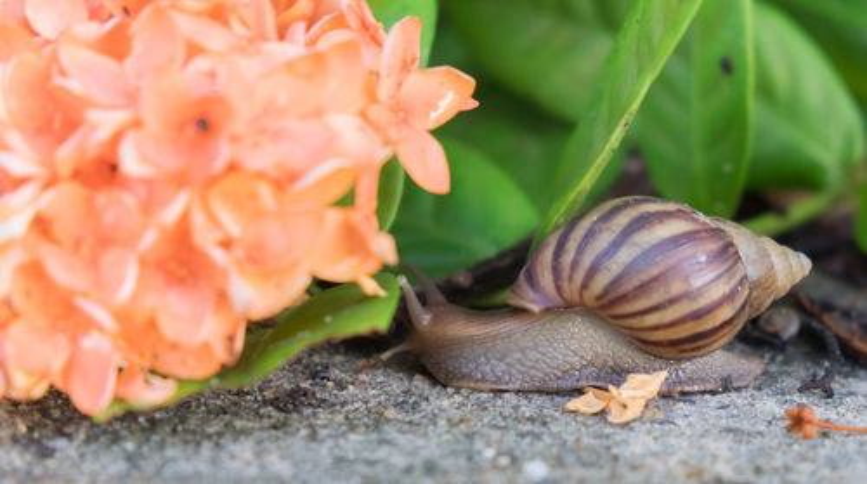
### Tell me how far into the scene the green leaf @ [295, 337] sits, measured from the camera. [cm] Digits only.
21.4

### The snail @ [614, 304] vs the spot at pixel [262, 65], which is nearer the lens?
spot at pixel [262, 65]

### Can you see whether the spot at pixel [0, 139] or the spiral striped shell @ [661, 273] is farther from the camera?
spiral striped shell @ [661, 273]

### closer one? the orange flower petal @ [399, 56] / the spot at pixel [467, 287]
orange flower petal @ [399, 56]

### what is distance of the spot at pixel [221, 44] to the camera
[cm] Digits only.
20.0

